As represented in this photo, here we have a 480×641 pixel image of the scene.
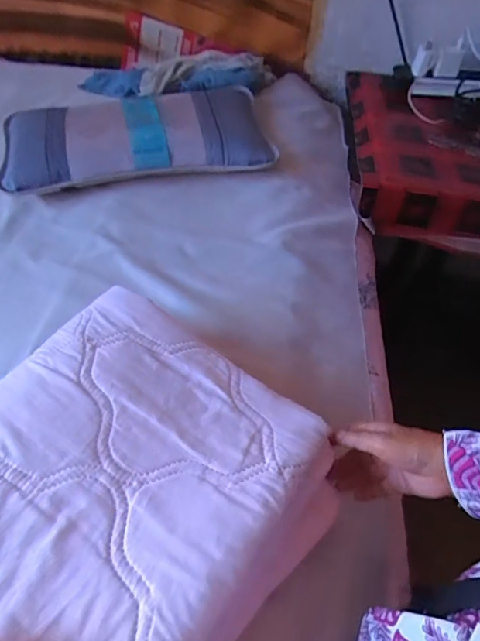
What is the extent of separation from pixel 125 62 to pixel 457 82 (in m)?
0.723

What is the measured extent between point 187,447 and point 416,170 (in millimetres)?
632

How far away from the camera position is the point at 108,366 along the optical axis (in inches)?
18.05

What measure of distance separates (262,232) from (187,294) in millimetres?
165

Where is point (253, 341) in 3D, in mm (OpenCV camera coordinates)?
(18, 29, 629)

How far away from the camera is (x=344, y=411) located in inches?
22.97

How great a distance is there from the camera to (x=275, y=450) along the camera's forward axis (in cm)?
42.1

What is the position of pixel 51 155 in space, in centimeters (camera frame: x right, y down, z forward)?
(-31.0, -27.1, 75.9)

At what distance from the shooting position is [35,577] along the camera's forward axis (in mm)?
339

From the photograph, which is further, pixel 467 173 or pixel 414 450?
pixel 467 173

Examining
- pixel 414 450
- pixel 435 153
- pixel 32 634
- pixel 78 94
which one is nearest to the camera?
pixel 32 634

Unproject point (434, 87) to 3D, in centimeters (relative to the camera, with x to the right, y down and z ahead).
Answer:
(40.8, -48.7, 97.8)

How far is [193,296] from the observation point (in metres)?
0.666

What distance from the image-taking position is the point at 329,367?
2.046 feet

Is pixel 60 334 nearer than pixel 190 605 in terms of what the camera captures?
No

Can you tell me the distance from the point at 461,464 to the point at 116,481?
0.294 metres

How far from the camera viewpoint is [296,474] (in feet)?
1.342

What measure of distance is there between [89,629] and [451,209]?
2.457ft

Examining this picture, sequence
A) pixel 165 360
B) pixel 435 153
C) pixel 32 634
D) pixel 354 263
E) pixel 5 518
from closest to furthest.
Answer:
pixel 32 634 < pixel 5 518 < pixel 165 360 < pixel 354 263 < pixel 435 153

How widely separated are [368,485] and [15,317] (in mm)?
496

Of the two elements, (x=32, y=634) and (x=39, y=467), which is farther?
(x=39, y=467)

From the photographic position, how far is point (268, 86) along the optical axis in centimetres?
98.3

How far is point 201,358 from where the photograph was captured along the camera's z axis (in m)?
0.480
